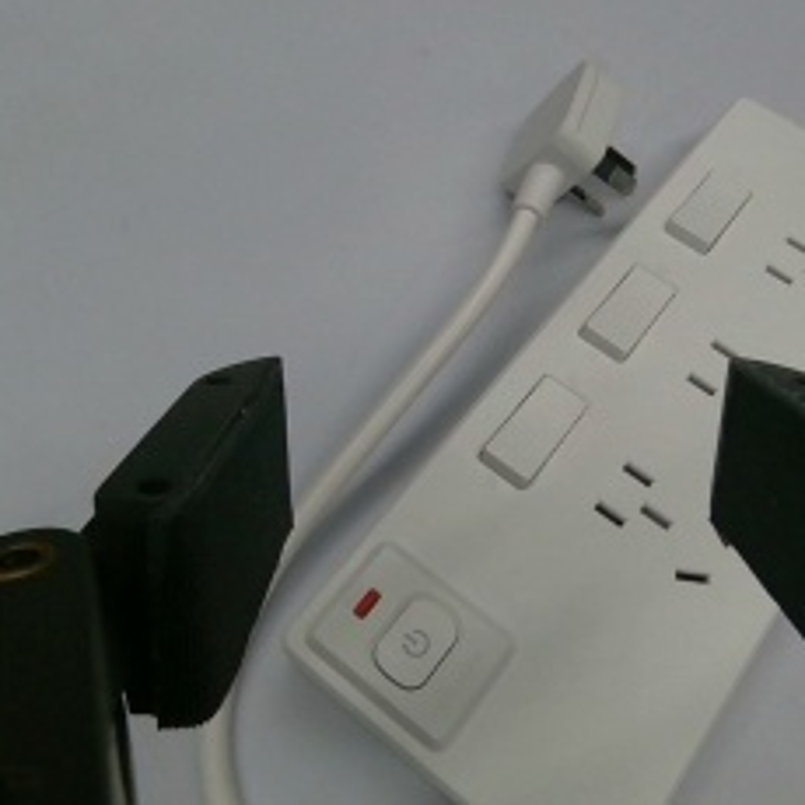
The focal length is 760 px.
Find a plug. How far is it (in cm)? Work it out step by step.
Location: (561, 155)
Edges: (532, 113), (625, 194)
Size in the image = √((625 - 532)² + (194 - 113)²) = 123 px
Real size ≈ 3.8 cm
Depth = focal length · real size / size in the image = 760 · 3.8 / 123 = 23.5 cm
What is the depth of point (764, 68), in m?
0.274
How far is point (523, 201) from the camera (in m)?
0.219
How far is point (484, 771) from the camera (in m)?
0.158
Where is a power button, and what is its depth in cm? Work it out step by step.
Location: (414, 642)
Edges: (392, 676), (442, 609)
Size in the image = √((442 - 392)² + (676 - 609)²) = 84 px
Real size ≈ 1.8 cm
Depth = focal length · real size / size in the image = 760 · 1.8 / 84 = 16.3 cm
